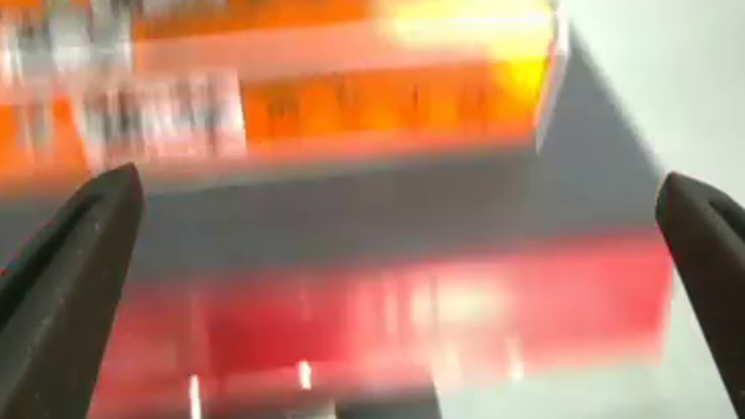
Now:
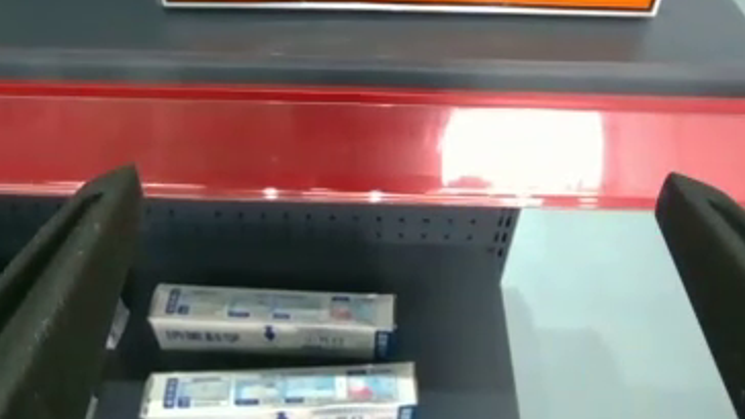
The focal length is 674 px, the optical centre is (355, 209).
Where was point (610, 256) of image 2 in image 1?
hidden
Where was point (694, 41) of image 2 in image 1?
[578, 166]
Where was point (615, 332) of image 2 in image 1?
hidden
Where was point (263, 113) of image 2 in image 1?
[120, 329]
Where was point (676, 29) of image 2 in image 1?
[558, 151]
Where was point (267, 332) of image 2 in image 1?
hidden
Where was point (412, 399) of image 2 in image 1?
out of view
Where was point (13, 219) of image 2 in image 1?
out of view
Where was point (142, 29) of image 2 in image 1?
out of view
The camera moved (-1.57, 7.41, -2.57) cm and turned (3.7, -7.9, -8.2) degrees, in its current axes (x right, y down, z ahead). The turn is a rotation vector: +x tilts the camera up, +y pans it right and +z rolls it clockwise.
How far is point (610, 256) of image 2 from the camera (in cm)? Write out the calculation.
In image 1: hidden, so can't triangulate
Depth by eye: about 162.9 cm
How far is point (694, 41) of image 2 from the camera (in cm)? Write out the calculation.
In image 1: (578, 166)
Lens distortion: small
Corrected for the turn = (578, 166) rotated by (-3.7, 7.9, 8.2) degrees = (687, 249)
Parallax in y = 249 - 41 = 208 px
Pixels from centre = 249 - 209 = 40 px
Depth = (focal length * move down - pixels from centre * move ahead) / parallax = (674 * 7.41 - 40 * (-2.57)) / 208 = (4994.34 - (-102.8)) / 208 = 5097.14 / 208 = 24.5 cm
